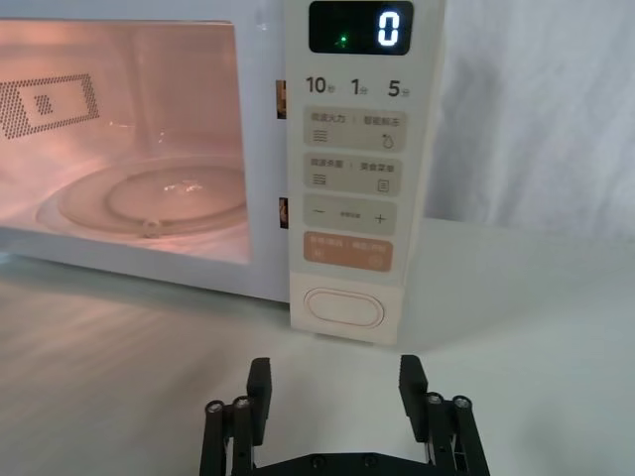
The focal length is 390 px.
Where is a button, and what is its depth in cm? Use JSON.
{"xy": [344, 308], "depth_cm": 27.9}
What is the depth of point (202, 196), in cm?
42.9
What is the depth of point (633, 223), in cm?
53.5
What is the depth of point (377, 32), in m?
0.195
